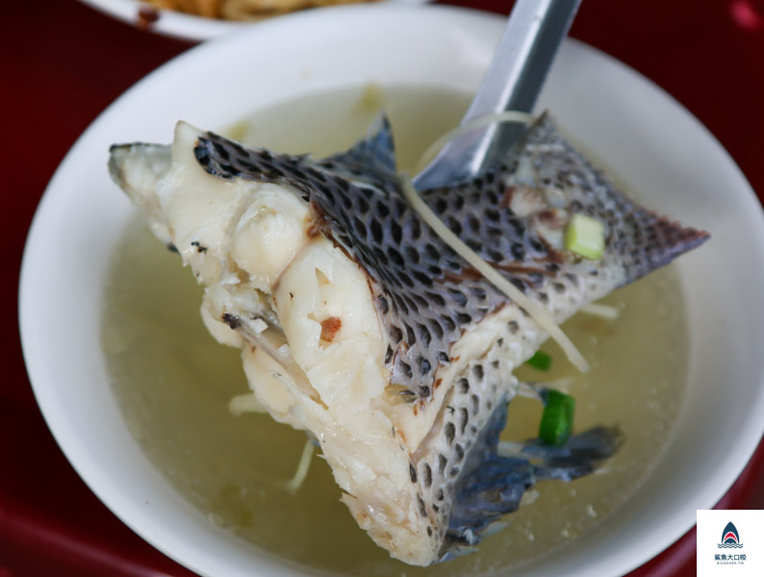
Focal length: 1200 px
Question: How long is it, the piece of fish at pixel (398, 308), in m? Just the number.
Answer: 0.100

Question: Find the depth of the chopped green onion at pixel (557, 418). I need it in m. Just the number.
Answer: 0.238

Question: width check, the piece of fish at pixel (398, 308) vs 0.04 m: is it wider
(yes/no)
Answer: yes

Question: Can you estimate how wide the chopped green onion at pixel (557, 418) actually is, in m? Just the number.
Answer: 0.006

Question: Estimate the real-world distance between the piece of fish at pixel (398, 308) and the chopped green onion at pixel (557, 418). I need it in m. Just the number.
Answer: 0.052

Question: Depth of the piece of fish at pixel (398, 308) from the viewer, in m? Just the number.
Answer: 0.203

